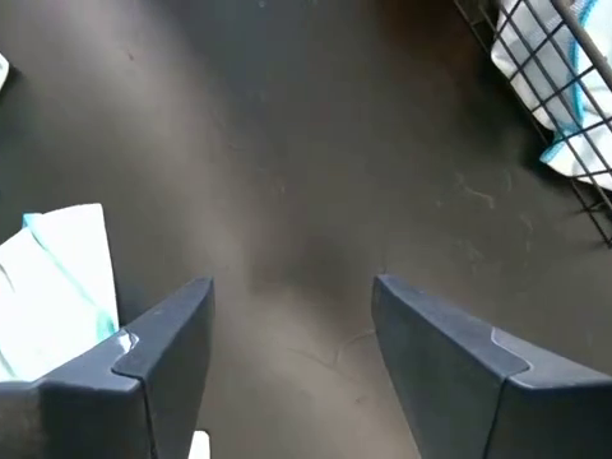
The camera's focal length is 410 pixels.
Depth to pixel 0,349, please. Tell me briefly.
Maybe 0.291 m.

From where this photo was taken, how far away is pixel 508,42? Tell me briefly.
Pixel 508,42 sits about 0.304 m away.

How far is pixel 211,207 from where the picture was taken? Tell me briefly.
Looks like 0.337 m.

which is deeper pixel 114,369 or pixel 313,374
Tell me briefly.
Pixel 313,374 is farther.

Please tell me the depth of pixel 237,117 as seen from the camera. Tell me briefly.
Roughly 0.342 m.

